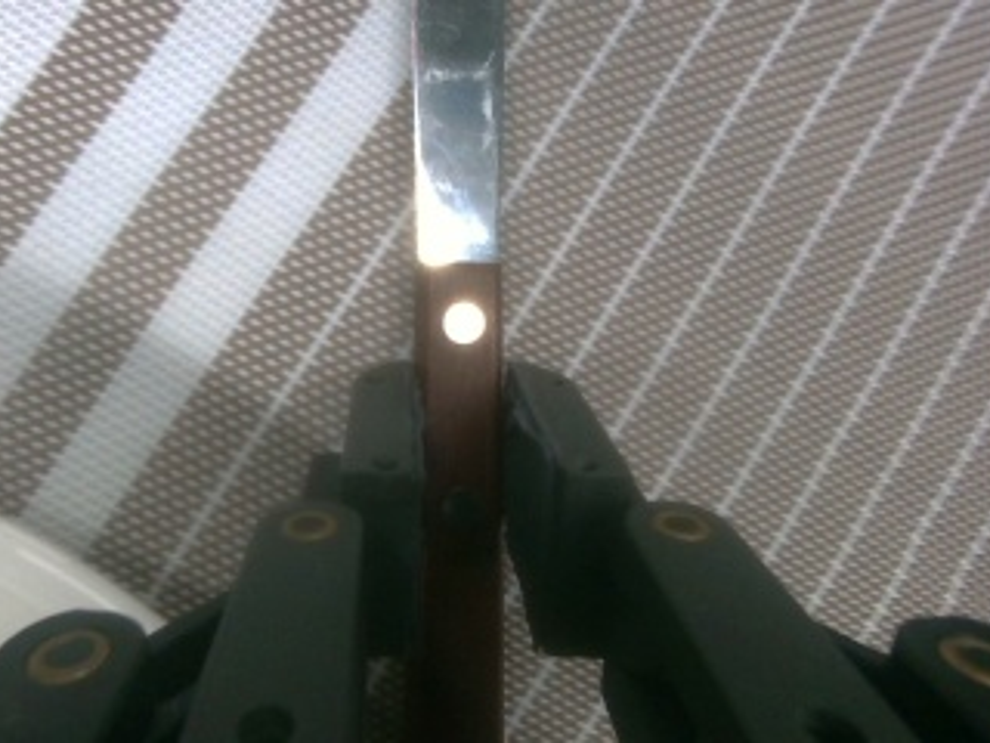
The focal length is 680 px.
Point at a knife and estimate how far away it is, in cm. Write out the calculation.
Location: (456, 153)
Edges: (420, 371), (501, 371)
Apparent size = 501 − 420 = 81 px
Actual size ≈ 1.1 cm
Depth = focal length × actual size ÷ apparent size = 680 × 1.1 ÷ 81 = 9.2 cm
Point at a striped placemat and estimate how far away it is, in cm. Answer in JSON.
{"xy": [747, 233], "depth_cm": 12.3}
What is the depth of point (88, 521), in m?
0.106
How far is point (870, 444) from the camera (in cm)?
12.9
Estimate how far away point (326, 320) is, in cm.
11.1
